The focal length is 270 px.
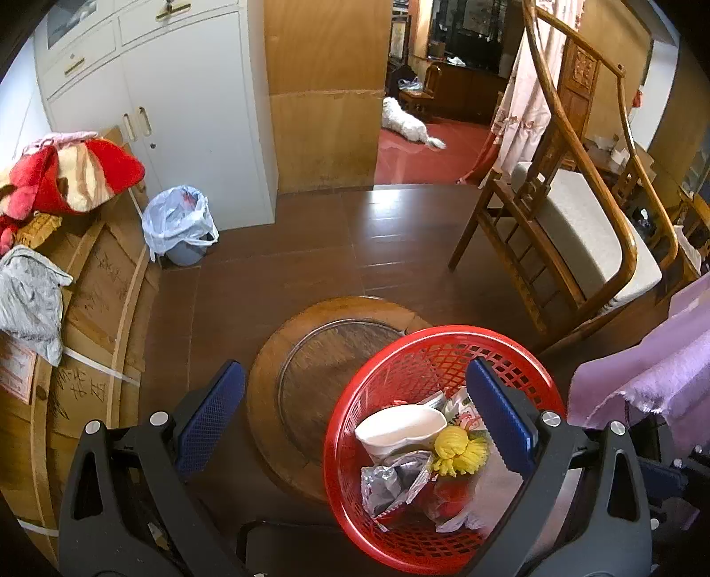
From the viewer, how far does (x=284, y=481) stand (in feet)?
0.93

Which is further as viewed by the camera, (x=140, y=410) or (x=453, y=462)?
(x=140, y=410)

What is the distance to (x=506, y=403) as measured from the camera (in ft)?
0.24

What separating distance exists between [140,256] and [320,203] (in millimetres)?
810

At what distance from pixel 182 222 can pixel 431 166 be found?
67.30 inches

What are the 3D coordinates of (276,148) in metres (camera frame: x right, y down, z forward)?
(-0.378, -0.651, 1.156)

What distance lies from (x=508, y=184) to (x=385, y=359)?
0.69 meters

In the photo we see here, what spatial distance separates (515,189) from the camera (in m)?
0.61

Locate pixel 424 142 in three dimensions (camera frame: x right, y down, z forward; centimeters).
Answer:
(60.9, -125.0, 212.7)

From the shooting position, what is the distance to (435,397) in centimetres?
28.0

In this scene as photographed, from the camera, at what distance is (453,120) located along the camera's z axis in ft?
8.33

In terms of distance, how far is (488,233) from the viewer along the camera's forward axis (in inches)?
29.03

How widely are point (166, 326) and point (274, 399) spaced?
683mm

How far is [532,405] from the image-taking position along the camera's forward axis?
71mm

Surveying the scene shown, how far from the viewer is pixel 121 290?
61.3 centimetres

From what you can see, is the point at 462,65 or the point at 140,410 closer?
the point at 140,410

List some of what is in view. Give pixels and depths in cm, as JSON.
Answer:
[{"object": "wooden chair", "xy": [572, 231], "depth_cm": 46.1}, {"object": "plastic bag", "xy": [180, 221], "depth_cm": 76.1}, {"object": "white cabinet", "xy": [177, 102], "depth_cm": 56.6}, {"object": "white dog", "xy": [408, 121], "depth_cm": 211.6}, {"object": "foil wrapper", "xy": [389, 482], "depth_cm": 20.8}, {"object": "yellow pom-pom", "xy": [456, 450], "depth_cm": 19.0}]
